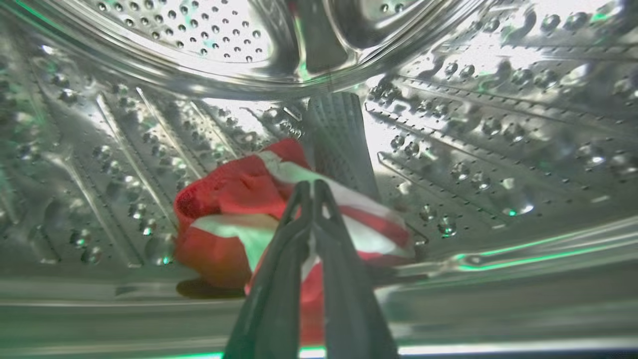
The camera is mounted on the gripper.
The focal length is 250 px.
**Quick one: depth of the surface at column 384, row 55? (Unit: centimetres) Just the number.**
30.2

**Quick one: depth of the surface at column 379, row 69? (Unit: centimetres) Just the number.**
30.8

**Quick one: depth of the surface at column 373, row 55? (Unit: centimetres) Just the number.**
30.5

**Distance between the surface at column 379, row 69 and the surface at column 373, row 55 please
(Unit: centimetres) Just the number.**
1.8

